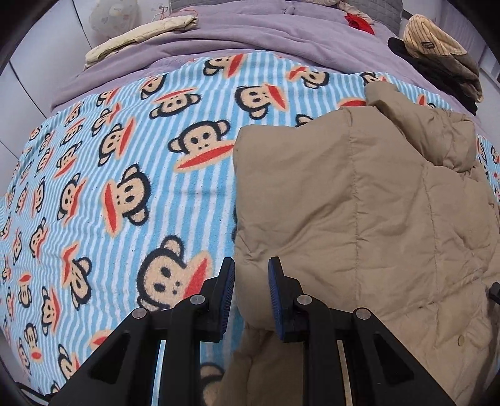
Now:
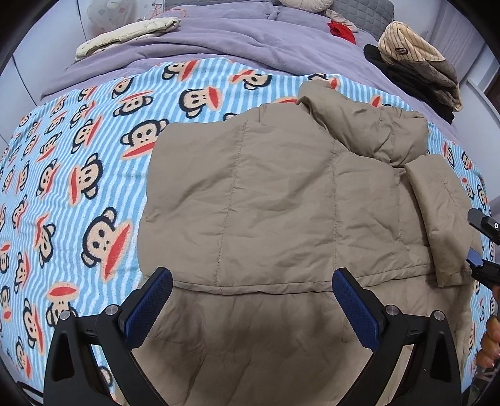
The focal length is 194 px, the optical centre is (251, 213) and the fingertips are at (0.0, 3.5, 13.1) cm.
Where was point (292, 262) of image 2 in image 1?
[414, 285]
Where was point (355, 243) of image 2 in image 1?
[447, 256]
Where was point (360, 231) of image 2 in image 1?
[449, 244]
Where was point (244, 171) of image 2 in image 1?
[363, 192]
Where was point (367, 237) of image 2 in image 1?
[453, 249]
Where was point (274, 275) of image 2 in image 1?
[402, 301]
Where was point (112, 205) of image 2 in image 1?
[175, 233]
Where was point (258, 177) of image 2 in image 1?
[378, 198]
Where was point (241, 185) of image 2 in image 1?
[364, 209]
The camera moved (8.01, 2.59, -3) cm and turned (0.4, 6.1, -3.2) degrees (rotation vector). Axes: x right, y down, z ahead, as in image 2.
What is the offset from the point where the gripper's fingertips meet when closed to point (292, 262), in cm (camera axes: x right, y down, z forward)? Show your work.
Same point in image 1: (414, 285)
Lens distortion: too large to triangulate
Depth: about 14.5 cm
Right of the camera: about 3.2 cm
Down from the camera: about 3.8 cm
Offset = (right, down, depth) - fingertips = (3.2, 3.8, 14.5) - (0.0, 3.5, 13.1) = (3.2, 0.3, 1.4) cm
Is that point where the fingertips would close? maybe
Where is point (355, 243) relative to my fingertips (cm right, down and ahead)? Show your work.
Same point in image 1: (447, 256)
Lens distortion: too large to triangulate
Depth: about 15.3 cm
Right of the camera: about 9.2 cm
Down from the camera: about 2.6 cm
Offset = (right, down, depth) - fingertips = (9.2, 2.6, 15.3) - (0.0, 3.5, 13.1) = (9.2, -0.9, 2.2) cm
Is that point where the fingertips would close? no
